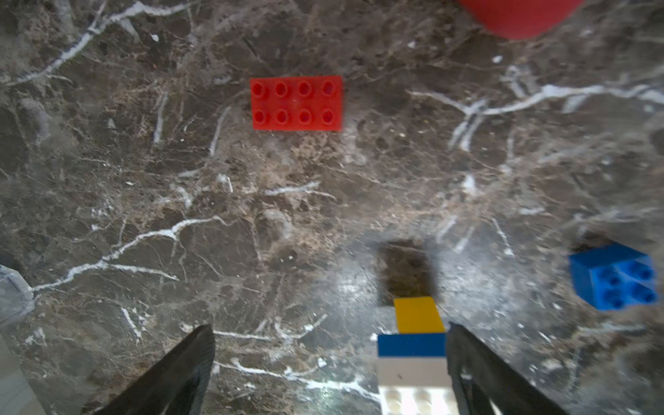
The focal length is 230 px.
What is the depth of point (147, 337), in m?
0.266
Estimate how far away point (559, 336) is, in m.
0.188
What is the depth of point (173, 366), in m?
0.071
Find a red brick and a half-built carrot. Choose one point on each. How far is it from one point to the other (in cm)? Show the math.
Red brick: pixel (296, 103), depth ≈ 15.8 cm
Half-built carrot: pixel (413, 344), depth ≈ 15.5 cm
Offset in the image plane ≈ 17.1 cm
Depth offset = 15.8 − 15.5 = 0.3 cm
Total distance = √(offset in the image plane² + depth offset²) = √(17.1² + 0.3²) = 17.1 cm
